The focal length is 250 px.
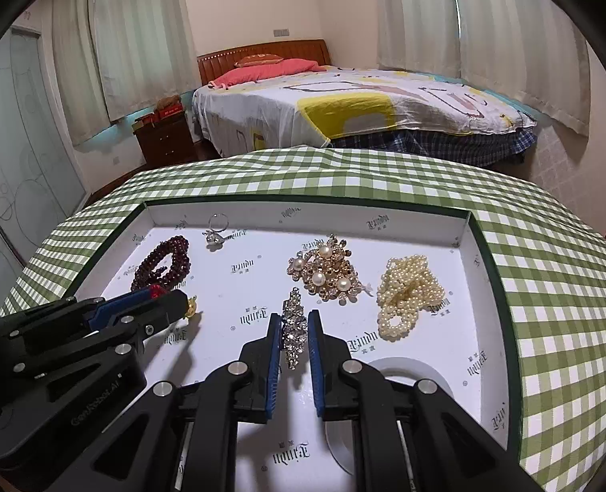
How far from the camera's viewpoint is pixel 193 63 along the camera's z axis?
5.051 ft

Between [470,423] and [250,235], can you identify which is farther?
[250,235]

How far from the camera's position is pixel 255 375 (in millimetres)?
72

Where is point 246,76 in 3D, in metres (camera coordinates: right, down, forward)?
(-0.418, -1.330, 1.531)

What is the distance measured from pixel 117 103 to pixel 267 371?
7.924 feet

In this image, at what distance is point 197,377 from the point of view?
4.80 inches

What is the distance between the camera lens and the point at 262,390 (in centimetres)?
6.5

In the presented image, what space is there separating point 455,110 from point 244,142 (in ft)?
2.21

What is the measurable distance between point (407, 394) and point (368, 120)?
0.48 meters

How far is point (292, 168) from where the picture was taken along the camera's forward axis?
338 mm

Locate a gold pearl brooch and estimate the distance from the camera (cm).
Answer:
(327, 274), 16.2 cm

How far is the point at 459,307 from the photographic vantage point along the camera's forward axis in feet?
0.45

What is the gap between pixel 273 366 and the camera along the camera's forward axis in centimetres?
7.6

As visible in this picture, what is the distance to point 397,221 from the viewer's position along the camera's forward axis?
182mm

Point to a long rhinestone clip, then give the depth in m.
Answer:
(294, 332), 0.120 m

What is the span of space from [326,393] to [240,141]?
0.82 meters

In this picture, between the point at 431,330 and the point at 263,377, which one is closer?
the point at 263,377

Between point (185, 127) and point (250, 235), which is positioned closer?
point (250, 235)

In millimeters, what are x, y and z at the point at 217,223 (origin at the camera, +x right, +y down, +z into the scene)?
(-83, -22, 227)
